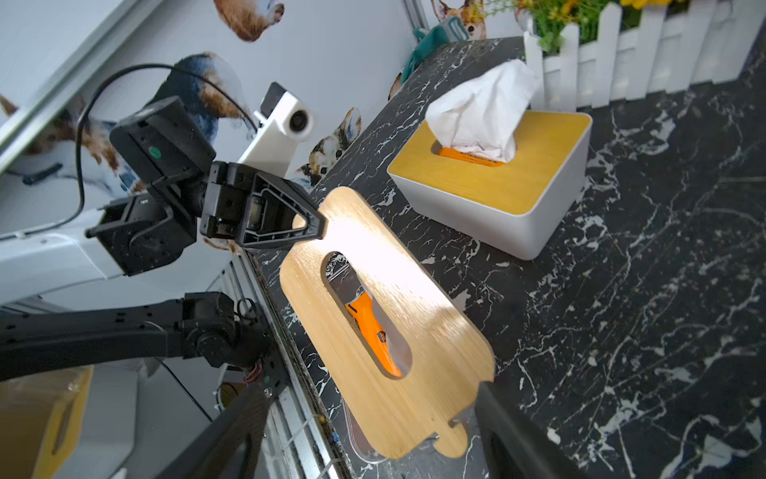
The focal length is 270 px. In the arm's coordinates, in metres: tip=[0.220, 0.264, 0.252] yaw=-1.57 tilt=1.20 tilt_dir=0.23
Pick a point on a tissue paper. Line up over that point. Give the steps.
Tissue paper: pixel (474, 117)
Where the gripper would land: (455, 428)
Error right in the image ≈ 0.072 m
Error up in the image ≈ 0.278 m
Image right, in the arm's axes = (cos(yaw), sin(yaw)) = (cos(-1.57), sin(-1.57)) = (0.001, -1.000)
Image up, in the arm's axes = (-sin(yaw), cos(yaw)) = (1.000, 0.001)
Move = error right × image right + error up × image up = 0.072 × (0.001, -1.000) + 0.278 × (1.000, 0.001) = (0.278, -0.072) m
Goal = tip + move = (0.220, 0.264) + (0.278, -0.072) = (0.498, 0.192) m
Distance to move = √(0.278² + (-0.072)²) = 0.287 m
Lined up to begin with (within 0.02 m)? 0.287 ≥ 0.02, so no
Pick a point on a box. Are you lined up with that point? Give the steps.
Box: pixel (506, 205)
Where the gripper would land: (455, 428)
Error right in the image ≈ 0.073 m
Error up in the image ≈ 0.178 m
Image right, in the arm's axes = (cos(yaw), sin(yaw)) = (cos(-1.57), sin(-1.57)) = (0.001, -1.000)
Image up, in the arm's axes = (-sin(yaw), cos(yaw)) = (1.000, 0.001)
Move = error right × image right + error up × image up = 0.073 × (0.001, -1.000) + 0.178 × (1.000, 0.001) = (0.178, -0.073) m
Goal = tip + move = (0.220, 0.264) + (0.178, -0.073) = (0.398, 0.191) m
Distance to move = √(0.178² + (-0.073)²) = 0.192 m
Lined up (within 0.02 m)? 0.192 ≥ 0.02, so no
